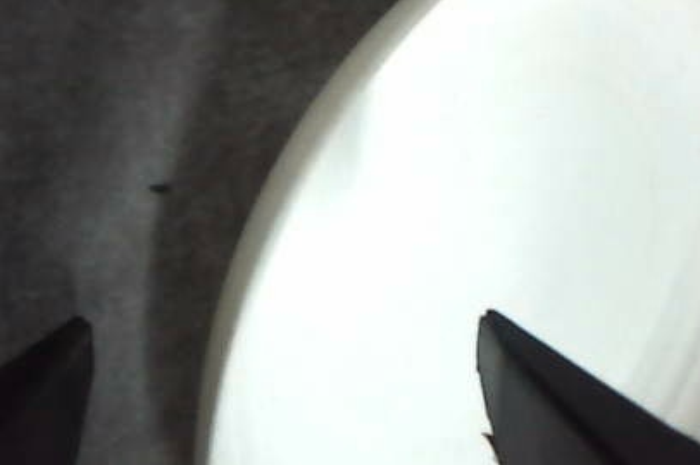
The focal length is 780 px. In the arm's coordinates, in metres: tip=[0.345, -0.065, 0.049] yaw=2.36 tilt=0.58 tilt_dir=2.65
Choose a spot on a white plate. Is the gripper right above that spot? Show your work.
White plate: pixel (571, 140)
Where the gripper would land: (206, 277)
Offset right in the picture ≈ 0.100 m
Offset up in the picture ≈ 0.017 m
Picture right, in the arm's axes = (cos(yaw), sin(yaw)) = (cos(2.36), sin(2.36)) = (-0.710, 0.704)
Picture up, in the arm's axes = (-sin(yaw), cos(yaw)) = (-0.704, -0.710)
Move = offset right × picture right + offset up × picture up = 0.100 × (-0.710, 0.704) + 0.017 × (-0.704, -0.710) = (-0.083, 0.058) m
Target = tip + move = (0.345, -0.065) + (-0.083, 0.058) = (0.262, -0.007) m
Distance to move = √((-0.083)² + 0.058²) = 0.101 m
Lined up (within 0.02 m)? 0.101 ≥ 0.02, so no
